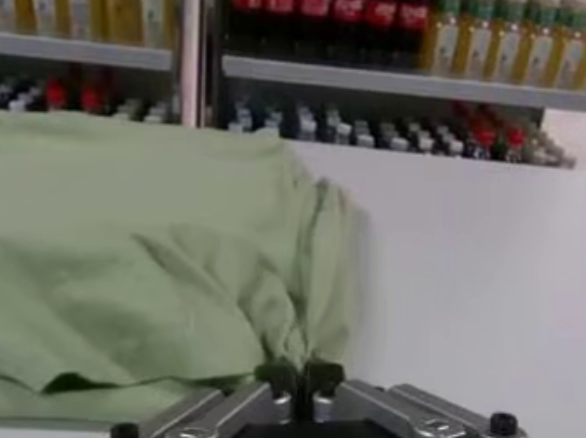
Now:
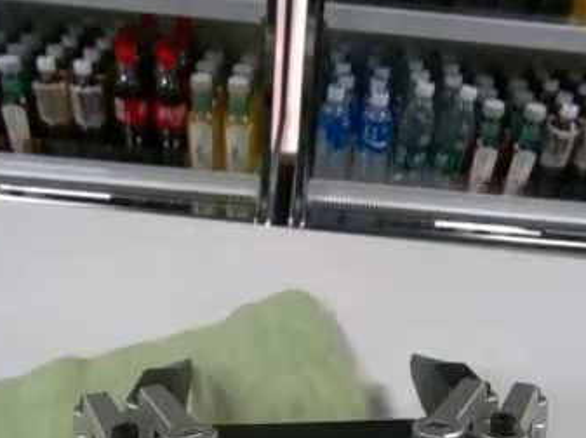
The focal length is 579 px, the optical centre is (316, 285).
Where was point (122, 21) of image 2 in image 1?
[52, 75]
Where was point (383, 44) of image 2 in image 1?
[278, 96]
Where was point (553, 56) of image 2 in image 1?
[411, 103]
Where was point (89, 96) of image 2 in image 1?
hidden
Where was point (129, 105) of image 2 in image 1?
hidden
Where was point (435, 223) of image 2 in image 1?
hidden
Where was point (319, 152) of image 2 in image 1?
hidden
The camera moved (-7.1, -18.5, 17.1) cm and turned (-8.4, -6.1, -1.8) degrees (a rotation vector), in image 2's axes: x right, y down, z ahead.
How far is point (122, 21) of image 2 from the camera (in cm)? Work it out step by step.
Match in image 1: (52, 75)
Lens distortion: small
With the camera's turn undone = (52, 75) rotated by (8.4, 6.1, 1.8) degrees = (117, -23)
Disparity in y = -23 - 21 = -44 px
Pixels from centre = -23 - 285 = -308 px
Depth = (focal length * move down - pixels from centre * move ahead) / disparity = (579 * (-18.5) - (-308) * 17.1) / (-44) = (-10711.5 - (-5266.8)) / (-44) = -5444.7 / (-44) = 123.7 cm
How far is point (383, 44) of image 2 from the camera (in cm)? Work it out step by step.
Match in image 1: (278, 96)
Lens distortion: small
With the camera's turn undone = (278, 96) rotated by (8.4, 6.1, 1.8) degrees = (347, -3)
Disparity in y = -3 - 44 = -47 px
Pixels from centre = -3 - 285 = -288 px
Depth = (focal length * move down - pixels from centre * move ahead) / disparity = (579 * (-18.5) - (-288) * 17.1) / (-47) = (-10711.5 - (-4924.8)) / (-47) = -5786.7 / (-47) = 123.1 cm
